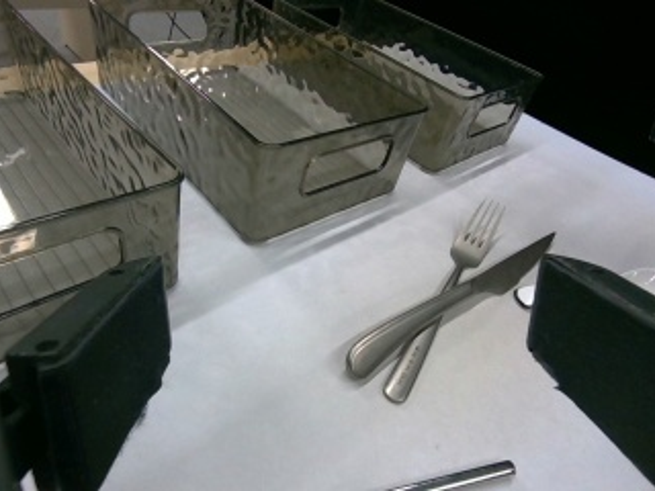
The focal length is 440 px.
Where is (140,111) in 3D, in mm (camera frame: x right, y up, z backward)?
(-151, 108, -350)

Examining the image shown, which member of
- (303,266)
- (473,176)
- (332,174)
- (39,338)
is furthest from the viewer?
(473,176)

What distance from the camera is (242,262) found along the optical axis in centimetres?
27.8

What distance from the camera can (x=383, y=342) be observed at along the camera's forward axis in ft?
0.818

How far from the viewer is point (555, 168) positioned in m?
0.483

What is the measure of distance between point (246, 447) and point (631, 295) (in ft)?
0.551

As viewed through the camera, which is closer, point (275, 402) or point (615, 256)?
point (275, 402)

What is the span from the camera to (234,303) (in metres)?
0.253

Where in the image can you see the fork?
(471,244)

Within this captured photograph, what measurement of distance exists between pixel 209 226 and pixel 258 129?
141 millimetres

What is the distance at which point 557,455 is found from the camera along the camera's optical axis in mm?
226

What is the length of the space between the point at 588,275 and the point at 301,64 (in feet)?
1.247

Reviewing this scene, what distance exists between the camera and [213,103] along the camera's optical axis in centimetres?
26.1

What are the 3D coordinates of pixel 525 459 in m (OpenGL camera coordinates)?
(0.097, -0.105, -0.220)

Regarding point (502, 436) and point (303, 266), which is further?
point (303, 266)

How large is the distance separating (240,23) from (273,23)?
0.052 m

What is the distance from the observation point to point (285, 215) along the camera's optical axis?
0.959 ft

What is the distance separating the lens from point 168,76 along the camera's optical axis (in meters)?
0.293
